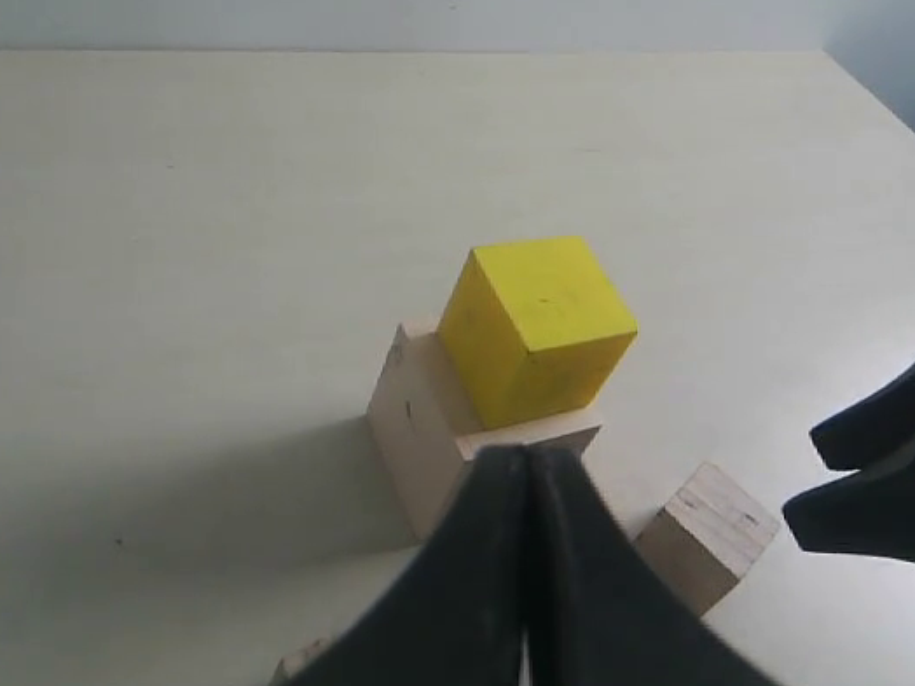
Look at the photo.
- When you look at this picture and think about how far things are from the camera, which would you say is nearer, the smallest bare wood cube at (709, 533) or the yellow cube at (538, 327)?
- The yellow cube
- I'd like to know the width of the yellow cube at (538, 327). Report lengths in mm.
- 81 millimetres
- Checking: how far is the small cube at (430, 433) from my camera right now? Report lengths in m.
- 0.394 metres
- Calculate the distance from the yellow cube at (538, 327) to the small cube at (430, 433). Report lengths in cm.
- 8.1 centimetres
